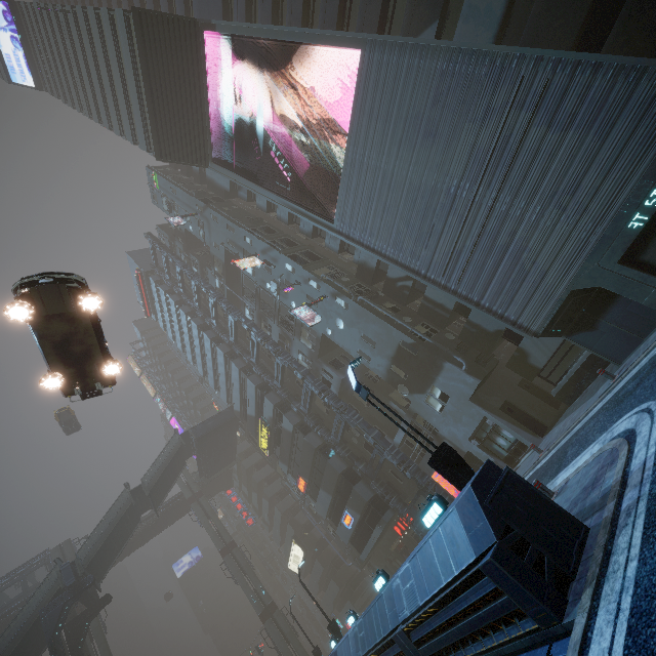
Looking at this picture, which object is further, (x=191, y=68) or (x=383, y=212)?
(x=191, y=68)

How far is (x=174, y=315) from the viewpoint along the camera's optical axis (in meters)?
44.0

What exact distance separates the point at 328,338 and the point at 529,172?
753 inches

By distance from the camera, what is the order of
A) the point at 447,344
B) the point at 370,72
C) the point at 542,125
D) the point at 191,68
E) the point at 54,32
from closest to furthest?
the point at 542,125, the point at 370,72, the point at 447,344, the point at 191,68, the point at 54,32

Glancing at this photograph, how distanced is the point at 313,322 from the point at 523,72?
1990cm

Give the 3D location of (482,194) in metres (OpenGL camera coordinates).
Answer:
(6.35, 5.51, -13.50)

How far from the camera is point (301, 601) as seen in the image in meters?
67.9

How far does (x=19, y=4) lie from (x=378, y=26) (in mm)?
51316

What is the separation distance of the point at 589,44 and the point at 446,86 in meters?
5.27

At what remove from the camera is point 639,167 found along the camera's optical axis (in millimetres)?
10109

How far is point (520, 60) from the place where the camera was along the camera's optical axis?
36.8 ft

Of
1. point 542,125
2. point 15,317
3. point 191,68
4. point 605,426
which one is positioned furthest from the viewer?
point 191,68

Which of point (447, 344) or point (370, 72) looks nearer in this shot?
point (370, 72)

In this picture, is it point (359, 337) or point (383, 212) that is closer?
point (383, 212)

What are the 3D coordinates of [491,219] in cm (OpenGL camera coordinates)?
(678, 448, -1359)

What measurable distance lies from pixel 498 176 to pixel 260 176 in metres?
20.2

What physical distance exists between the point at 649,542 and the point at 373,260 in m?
19.6

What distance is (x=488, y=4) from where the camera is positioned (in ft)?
44.5

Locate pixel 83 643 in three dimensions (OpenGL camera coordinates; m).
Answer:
(-20.92, -26.97, -28.06)

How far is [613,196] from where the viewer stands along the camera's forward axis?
10742 mm

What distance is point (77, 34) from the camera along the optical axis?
30.0 metres

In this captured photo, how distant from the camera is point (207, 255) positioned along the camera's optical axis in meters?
40.7

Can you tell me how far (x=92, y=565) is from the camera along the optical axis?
29141mm
